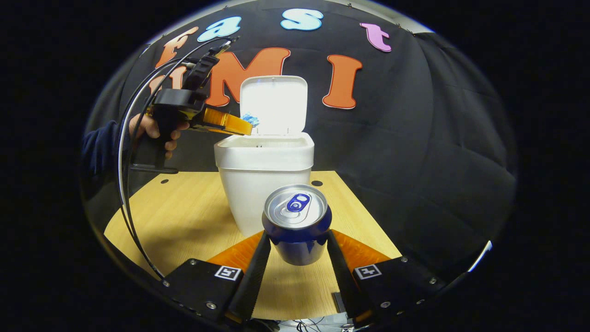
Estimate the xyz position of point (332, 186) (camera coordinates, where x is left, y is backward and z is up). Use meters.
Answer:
(-0.152, -0.606, -0.076)

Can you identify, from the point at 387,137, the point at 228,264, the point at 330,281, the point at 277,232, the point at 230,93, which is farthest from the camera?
the point at 387,137

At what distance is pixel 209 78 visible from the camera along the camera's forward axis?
392mm

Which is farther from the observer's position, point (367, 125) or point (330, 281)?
point (367, 125)

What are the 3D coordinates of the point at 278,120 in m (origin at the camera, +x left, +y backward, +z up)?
(0.047, -0.375, 0.154)

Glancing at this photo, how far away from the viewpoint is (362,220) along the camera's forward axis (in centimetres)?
41.1

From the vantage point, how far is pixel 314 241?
4.31 inches

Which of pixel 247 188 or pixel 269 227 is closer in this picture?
pixel 269 227

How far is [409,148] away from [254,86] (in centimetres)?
70.9

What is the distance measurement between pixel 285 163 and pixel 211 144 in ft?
1.719

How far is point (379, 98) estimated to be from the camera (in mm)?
508

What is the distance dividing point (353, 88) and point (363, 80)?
69 millimetres

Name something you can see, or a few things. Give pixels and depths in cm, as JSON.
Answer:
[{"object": "bin", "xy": [265, 175], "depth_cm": 25.7}, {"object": "pop can", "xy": [297, 223], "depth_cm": 10.5}]

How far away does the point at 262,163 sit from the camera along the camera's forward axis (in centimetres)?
24.5

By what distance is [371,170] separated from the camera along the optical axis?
0.703 m

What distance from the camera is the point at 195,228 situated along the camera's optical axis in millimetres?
345

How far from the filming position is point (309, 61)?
404 millimetres

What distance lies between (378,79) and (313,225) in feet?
2.274
